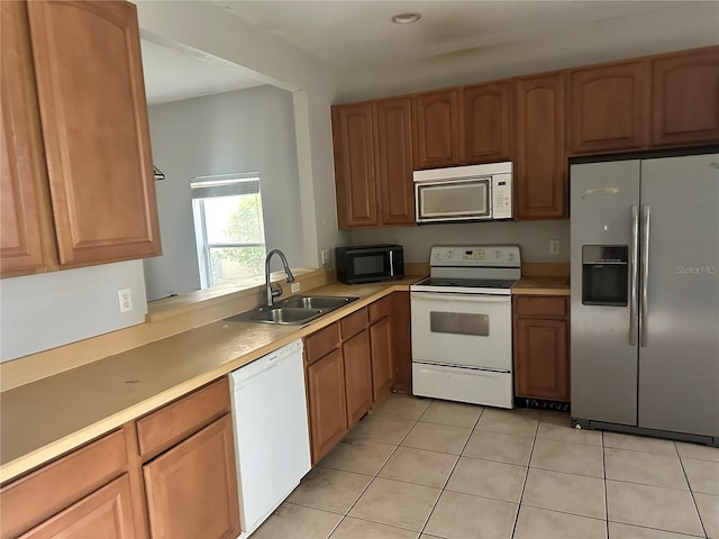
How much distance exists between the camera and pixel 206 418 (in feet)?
6.04

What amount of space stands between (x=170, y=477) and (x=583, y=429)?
250 centimetres

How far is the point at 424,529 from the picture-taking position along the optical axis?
2.20m

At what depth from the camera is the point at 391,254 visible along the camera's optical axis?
12.5 feet

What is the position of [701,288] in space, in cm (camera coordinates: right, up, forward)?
(188, -10, 270)

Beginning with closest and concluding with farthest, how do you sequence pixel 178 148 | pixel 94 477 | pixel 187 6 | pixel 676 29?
pixel 94 477
pixel 187 6
pixel 676 29
pixel 178 148

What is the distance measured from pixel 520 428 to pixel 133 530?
2362 mm

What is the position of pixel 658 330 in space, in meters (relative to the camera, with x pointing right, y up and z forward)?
(1.71, -0.35, 2.80)

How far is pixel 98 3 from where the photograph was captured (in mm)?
1715

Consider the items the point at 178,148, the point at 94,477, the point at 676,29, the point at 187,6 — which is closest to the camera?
the point at 94,477

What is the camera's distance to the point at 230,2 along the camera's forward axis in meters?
2.67

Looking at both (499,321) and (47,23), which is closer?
(47,23)

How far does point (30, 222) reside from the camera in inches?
59.6

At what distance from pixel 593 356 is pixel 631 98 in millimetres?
1616

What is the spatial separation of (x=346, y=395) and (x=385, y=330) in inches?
29.4

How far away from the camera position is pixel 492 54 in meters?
3.65

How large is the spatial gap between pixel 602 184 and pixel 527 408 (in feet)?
5.20

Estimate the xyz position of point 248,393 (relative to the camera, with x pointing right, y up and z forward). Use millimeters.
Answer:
(-459, -515, 2039)

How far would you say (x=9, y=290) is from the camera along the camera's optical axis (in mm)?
1753

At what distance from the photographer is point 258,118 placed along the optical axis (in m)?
4.36

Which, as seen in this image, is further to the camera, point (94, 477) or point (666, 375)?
point (666, 375)

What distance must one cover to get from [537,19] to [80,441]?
3.39 metres

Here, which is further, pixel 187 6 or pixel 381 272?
pixel 381 272
